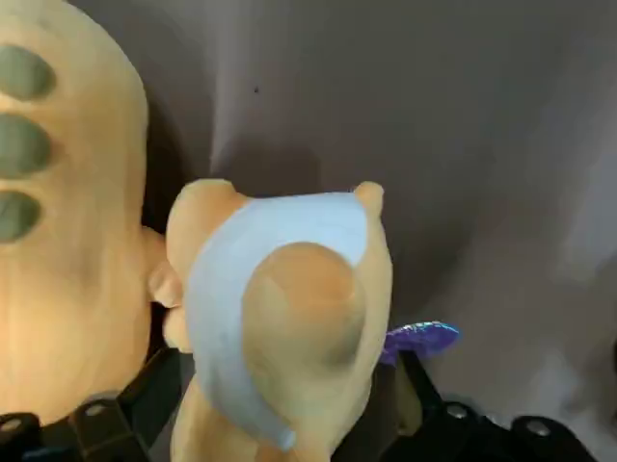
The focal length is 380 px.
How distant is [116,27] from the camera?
21.9 cm

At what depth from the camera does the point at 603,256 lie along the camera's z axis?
11.81 inches

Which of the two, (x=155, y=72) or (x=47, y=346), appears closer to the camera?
(x=47, y=346)

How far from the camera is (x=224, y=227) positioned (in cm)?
17.3

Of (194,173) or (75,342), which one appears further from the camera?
(194,173)

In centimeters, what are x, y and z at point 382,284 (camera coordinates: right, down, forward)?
(3.1, 2.1, 16.3)

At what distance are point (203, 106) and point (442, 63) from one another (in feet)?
0.513

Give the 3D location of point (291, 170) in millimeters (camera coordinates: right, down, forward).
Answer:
(-13, -45, 256)

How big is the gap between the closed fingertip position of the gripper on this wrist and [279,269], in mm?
38

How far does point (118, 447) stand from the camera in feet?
0.251

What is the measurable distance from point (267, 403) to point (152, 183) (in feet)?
0.550

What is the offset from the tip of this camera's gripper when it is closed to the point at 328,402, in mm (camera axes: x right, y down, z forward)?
(16, 20, 2)

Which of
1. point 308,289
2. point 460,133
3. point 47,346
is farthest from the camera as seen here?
point 460,133

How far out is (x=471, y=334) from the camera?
31.3 cm

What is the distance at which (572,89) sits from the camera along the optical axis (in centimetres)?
25.4

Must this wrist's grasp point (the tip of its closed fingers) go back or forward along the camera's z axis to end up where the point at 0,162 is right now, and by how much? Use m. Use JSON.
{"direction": "back", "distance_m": 0.019}

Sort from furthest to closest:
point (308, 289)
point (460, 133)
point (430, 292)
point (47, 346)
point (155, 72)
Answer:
point (430, 292) > point (460, 133) > point (155, 72) > point (47, 346) > point (308, 289)

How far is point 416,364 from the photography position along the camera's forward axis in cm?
12.7

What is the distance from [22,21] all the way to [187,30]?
3.74 inches

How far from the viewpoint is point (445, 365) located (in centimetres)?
32.1

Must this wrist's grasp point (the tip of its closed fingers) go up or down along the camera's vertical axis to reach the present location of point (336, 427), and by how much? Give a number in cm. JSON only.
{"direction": "down", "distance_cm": 3.5}

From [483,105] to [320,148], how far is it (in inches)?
4.52

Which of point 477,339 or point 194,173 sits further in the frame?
point 477,339

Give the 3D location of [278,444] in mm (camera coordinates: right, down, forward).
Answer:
(-14, 89, 159)

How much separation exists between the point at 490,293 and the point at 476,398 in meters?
0.108

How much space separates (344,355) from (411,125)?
17.0 centimetres

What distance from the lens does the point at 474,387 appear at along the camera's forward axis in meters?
0.332
